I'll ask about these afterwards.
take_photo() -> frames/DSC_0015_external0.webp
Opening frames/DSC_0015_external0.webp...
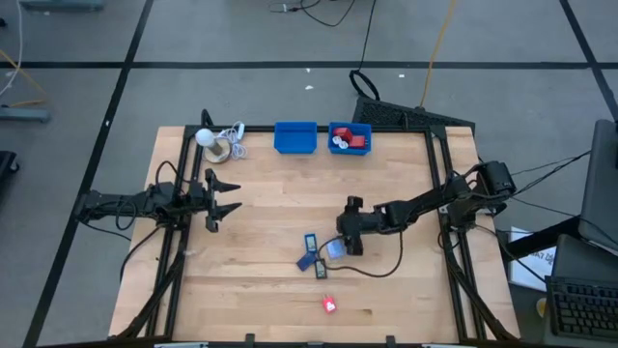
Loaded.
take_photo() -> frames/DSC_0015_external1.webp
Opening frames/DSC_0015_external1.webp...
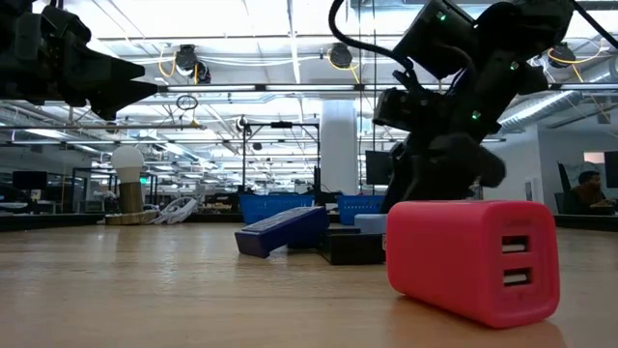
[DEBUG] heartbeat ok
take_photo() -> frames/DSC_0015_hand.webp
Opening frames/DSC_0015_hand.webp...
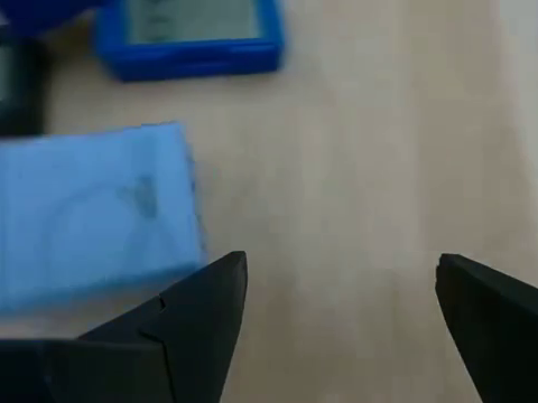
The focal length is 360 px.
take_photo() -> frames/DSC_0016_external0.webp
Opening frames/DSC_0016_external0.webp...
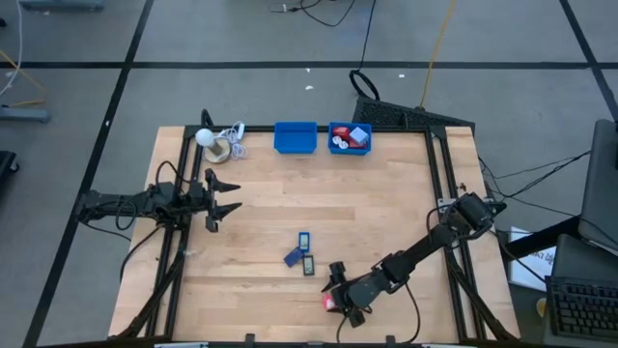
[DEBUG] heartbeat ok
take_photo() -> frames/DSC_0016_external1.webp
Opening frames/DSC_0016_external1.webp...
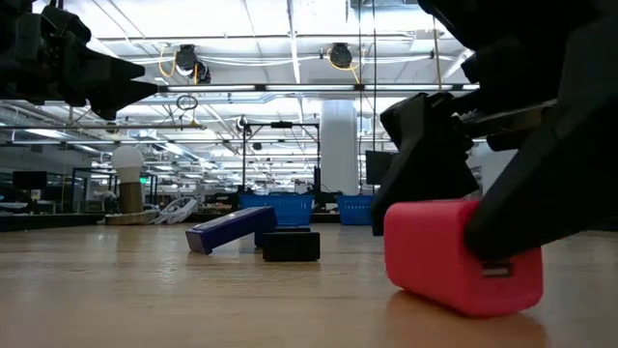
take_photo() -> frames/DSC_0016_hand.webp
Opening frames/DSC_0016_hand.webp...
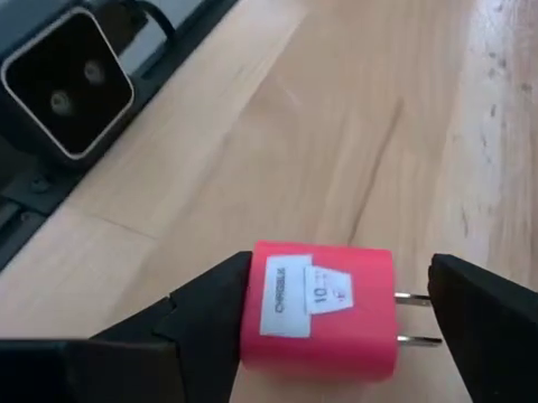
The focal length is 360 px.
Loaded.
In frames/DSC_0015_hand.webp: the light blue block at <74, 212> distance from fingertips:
7 centimeters
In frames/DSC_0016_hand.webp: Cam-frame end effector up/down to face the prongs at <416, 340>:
Down
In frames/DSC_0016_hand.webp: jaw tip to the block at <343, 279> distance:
2 centimeters
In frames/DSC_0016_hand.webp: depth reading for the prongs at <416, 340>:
10 centimeters
